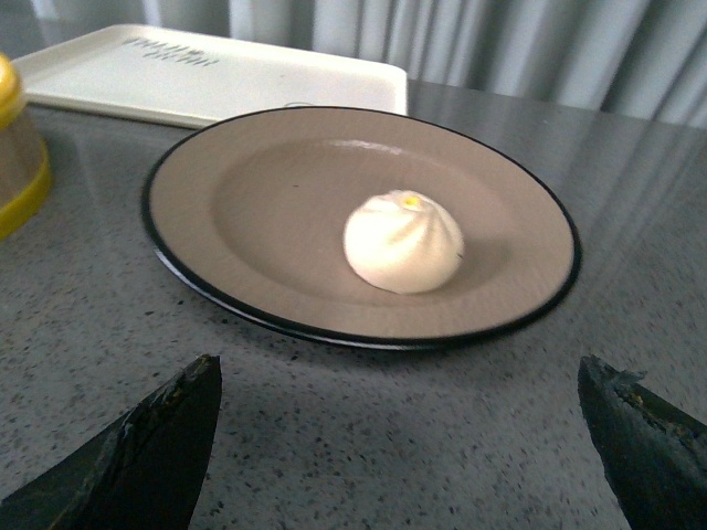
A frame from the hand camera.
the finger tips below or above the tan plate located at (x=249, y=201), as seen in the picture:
Below.
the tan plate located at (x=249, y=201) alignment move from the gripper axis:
Left: 7 cm; down: 2 cm.
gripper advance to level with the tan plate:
16 cm.
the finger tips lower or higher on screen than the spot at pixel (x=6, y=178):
Lower.
